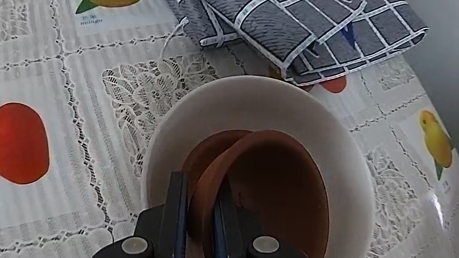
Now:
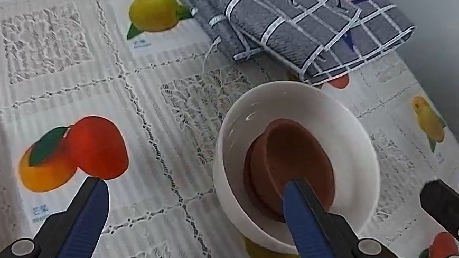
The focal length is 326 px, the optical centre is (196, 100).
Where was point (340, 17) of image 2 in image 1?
[341, 7]
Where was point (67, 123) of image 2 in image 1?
out of view
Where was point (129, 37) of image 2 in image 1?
[79, 11]
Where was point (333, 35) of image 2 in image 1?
[331, 26]
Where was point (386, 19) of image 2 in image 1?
[396, 16]
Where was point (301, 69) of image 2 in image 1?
[283, 63]
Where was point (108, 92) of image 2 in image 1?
[40, 74]
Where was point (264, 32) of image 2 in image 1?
[240, 12]
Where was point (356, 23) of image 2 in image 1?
[360, 17]
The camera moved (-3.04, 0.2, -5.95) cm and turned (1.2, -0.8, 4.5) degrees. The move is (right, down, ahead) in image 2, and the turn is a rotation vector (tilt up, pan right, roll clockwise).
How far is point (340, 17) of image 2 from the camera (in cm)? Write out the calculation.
Match in image 1: (341, 7)
Lens distortion: too large to triangulate
Depth by eye ≈ 33.3 cm
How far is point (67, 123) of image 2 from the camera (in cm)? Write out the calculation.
Match in image 1: out of view, so can't triangulate
Depth by eye ≈ 23.7 cm
